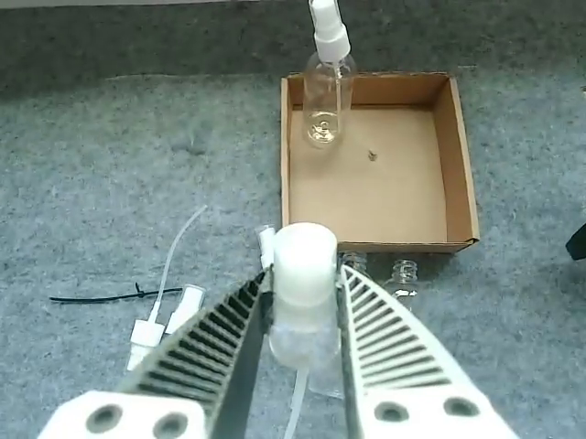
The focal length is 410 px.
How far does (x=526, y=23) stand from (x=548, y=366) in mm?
345

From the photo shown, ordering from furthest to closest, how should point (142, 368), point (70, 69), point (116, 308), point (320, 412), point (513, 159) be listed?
point (70, 69), point (513, 159), point (116, 308), point (320, 412), point (142, 368)

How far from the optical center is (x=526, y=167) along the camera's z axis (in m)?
0.39

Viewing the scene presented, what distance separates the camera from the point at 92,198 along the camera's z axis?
1.244 ft

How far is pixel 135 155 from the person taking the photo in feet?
1.29

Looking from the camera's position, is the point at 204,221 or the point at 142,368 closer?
the point at 142,368

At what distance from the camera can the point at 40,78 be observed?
1.377ft

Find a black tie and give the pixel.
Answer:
[100,298]

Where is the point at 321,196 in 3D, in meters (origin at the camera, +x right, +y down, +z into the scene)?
(0.027, -0.021, 0.377)

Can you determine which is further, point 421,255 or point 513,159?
point 513,159

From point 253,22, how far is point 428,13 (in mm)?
186

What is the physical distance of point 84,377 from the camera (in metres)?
0.33

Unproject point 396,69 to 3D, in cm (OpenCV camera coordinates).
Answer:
(10.6, -15.2, 42.1)

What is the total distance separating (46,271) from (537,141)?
0.46 m

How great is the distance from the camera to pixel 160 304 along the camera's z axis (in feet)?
1.14

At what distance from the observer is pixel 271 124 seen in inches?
15.82

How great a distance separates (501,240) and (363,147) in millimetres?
147

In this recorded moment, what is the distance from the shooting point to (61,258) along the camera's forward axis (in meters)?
0.36
